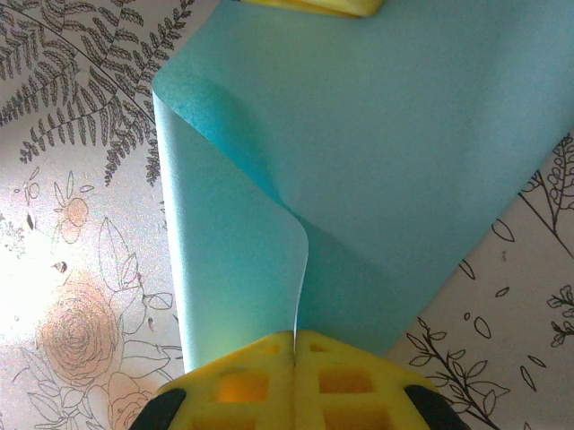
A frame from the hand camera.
I need the depth offset of the spot at (33, 92) relative to the spot at (190, 181), please. -> 3.1cm
I need the depth offset of the spot at (95, 173) relative to the spot at (408, 298), please. -> 3.7cm
I need the depth offset of the spot at (147, 279) relative to the spot at (265, 131), please. -> 2.1cm
What's the length of the vector from the spot at (95, 173) to the spot at (147, 279)? -> 4.4cm
Along the viewing direction, how far away is the spot at (369, 181)? -> 8.7cm
Say how far the spot at (265, 131) is from the spot at (33, 92). -> 10.5cm
